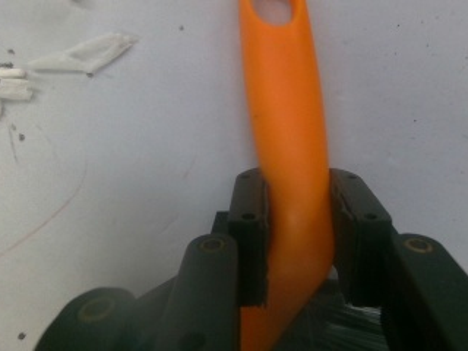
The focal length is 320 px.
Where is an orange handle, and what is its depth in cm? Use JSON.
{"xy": [281, 75], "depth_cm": 8.4}
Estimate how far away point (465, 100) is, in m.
0.12
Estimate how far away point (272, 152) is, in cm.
8.4
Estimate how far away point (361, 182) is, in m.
0.08
